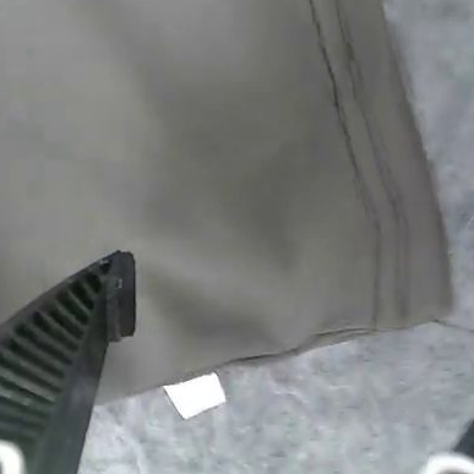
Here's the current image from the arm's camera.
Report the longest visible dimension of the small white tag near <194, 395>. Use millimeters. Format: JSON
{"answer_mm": 17}
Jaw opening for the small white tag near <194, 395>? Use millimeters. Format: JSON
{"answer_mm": 11}
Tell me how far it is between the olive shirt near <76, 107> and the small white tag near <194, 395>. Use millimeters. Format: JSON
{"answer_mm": 96}
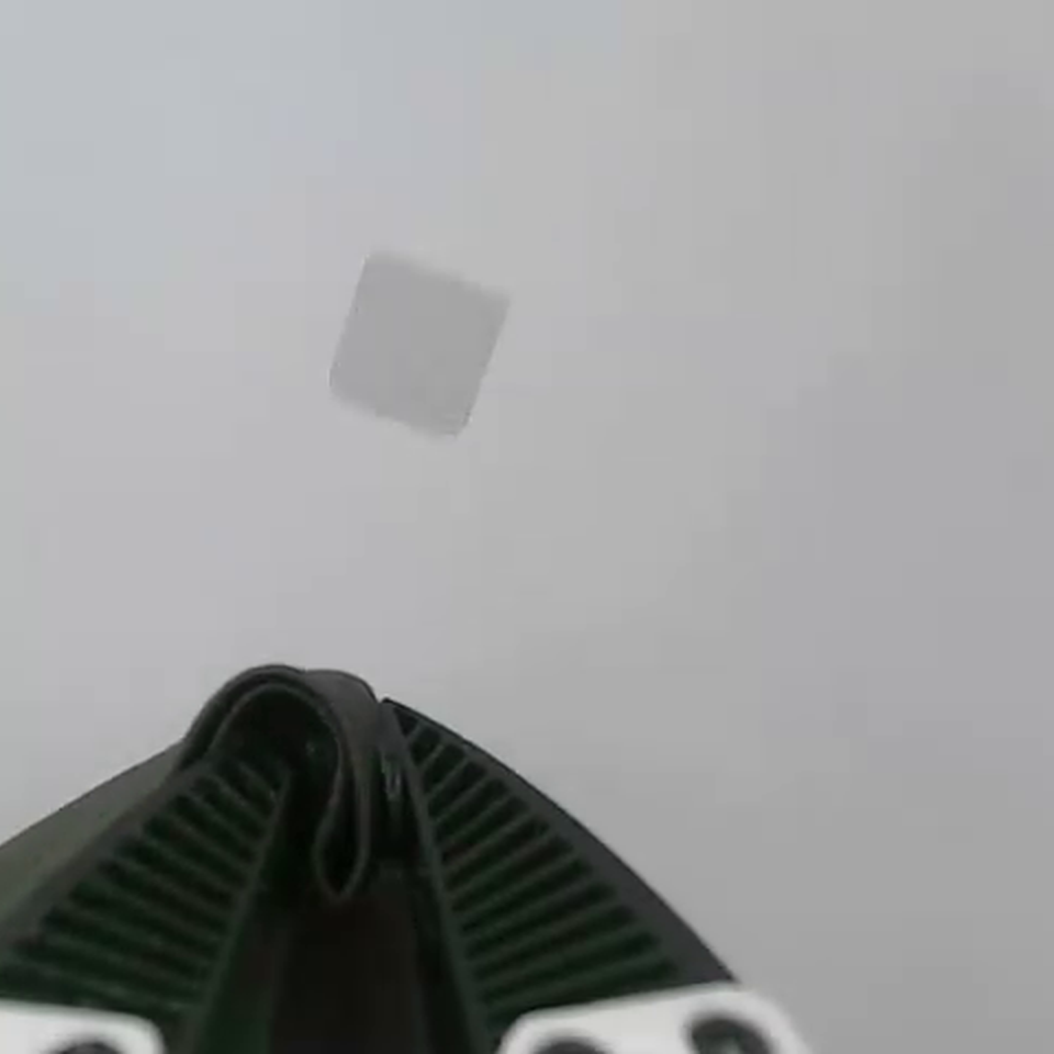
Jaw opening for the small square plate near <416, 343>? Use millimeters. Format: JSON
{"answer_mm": 58}
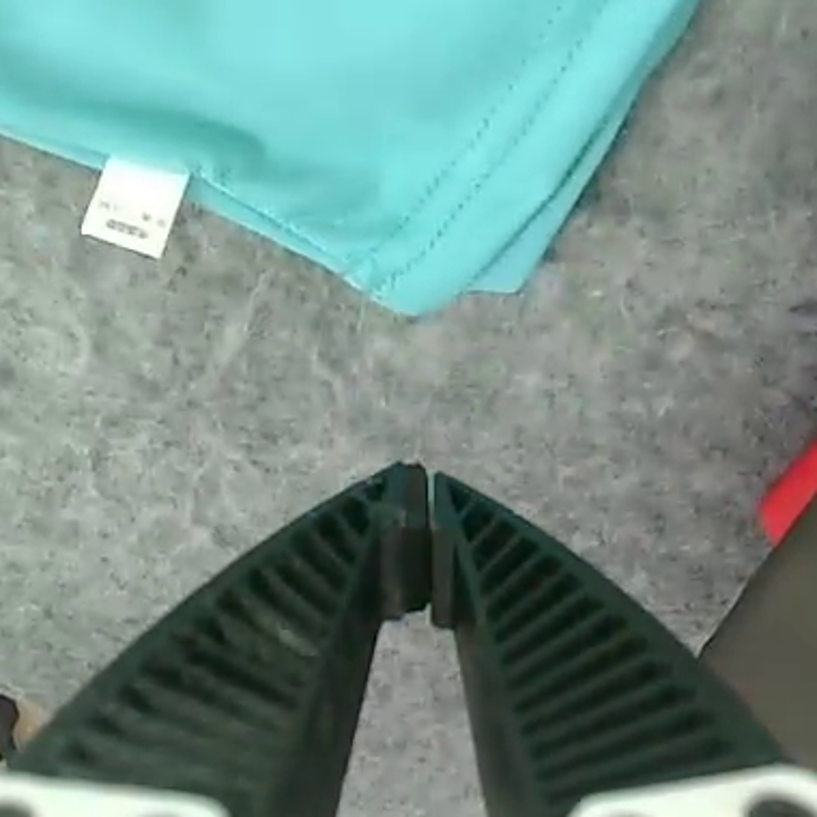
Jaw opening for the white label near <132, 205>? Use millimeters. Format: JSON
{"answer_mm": 16}
